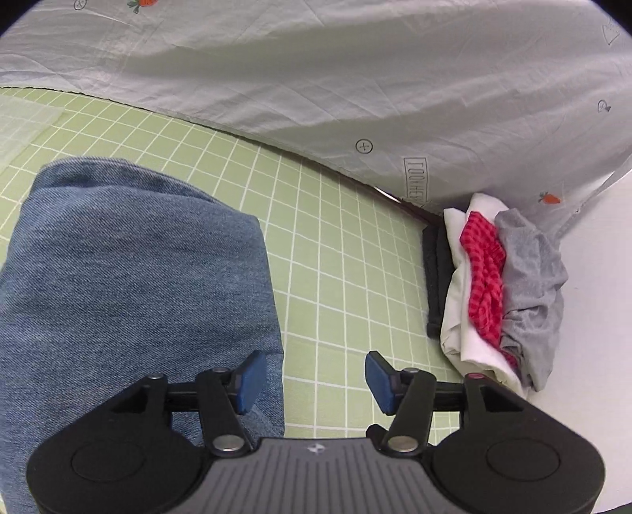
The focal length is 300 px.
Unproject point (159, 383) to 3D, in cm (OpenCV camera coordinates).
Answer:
(-5.2, 3.3, 8.5)

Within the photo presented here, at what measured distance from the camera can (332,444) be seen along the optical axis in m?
0.060

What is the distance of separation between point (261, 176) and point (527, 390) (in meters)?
0.576

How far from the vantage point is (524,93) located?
29.7cm

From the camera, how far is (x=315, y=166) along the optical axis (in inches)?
19.15

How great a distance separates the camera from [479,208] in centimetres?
46.2

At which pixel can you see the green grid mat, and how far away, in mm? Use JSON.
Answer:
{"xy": [348, 277], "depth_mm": 395}

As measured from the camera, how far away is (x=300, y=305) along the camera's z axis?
1.083ft

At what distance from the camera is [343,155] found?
45.1 cm

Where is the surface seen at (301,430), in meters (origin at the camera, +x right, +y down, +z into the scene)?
(-0.014, 0.138, 0.258)

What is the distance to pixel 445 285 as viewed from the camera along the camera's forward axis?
452mm

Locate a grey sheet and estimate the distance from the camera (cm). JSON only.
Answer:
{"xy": [356, 79], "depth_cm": 34.9}

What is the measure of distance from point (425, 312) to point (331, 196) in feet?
0.797

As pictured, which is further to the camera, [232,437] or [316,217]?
[316,217]

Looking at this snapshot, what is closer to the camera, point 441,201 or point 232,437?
point 232,437

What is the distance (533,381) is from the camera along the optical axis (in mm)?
364

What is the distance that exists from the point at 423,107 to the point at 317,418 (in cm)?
44.0

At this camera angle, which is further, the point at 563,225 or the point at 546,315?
the point at 563,225

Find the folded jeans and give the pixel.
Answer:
(130, 285)

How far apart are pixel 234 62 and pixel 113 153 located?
0.216m
